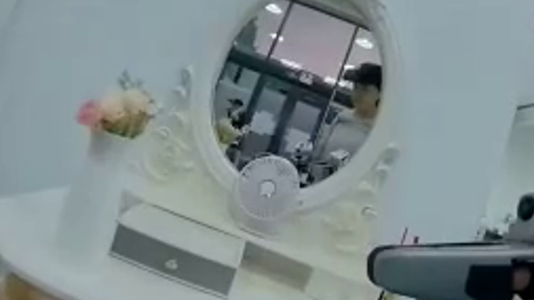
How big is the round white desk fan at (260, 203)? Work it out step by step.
Actual size ≈ 18.4 cm
Endpoints: (248, 229), (283, 159)
Size in the image = sqrt((283 - 248)^2 + (229 - 159)^2) = 78 px
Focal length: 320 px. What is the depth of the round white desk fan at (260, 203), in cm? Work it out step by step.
Distance = focal length * actual size / size in the image = 320 * 18.4 / 78 = 75.5 cm
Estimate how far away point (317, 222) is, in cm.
82.4
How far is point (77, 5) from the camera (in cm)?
83.2
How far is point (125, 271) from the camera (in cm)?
50.9
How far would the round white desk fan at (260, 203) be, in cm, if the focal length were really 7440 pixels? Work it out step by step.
Distance = focal length * actual size / size in the image = 7440 * 18.4 / 78 = 1755.1 cm
